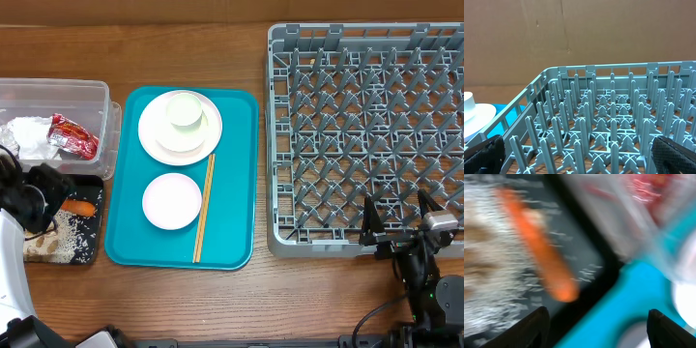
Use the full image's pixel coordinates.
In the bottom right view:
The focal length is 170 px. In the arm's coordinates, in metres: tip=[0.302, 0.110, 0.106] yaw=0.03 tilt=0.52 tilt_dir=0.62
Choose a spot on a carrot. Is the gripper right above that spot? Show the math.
Carrot: at (537, 258)
Spot straight below the gripper: (557, 270)
Offset right in the picture ≈ -0.022 m
Offset up in the picture ≈ 0.015 m
Picture right, in the arm's axes = (cos(yaw), sin(yaw)) = (cos(0.03), sin(0.03)) = (1.000, 0.030)
Picture up, in the arm's axes = (-sin(yaw), cos(yaw)) = (-0.030, 1.000)
Move = offset right × picture right + offset up × picture up = -0.022 × (1.000, 0.030) + 0.015 × (-0.030, 1.000) = (-0.022, 0.014) m
Target = tip + move = (0.302, 0.110) + (-0.022, 0.014) = (0.280, 0.124) m
Distance to move = √((-0.022)² + 0.014²) = 0.026 m
Lined up (within 0.02 m)? 0.026 ≥ 0.02, so no
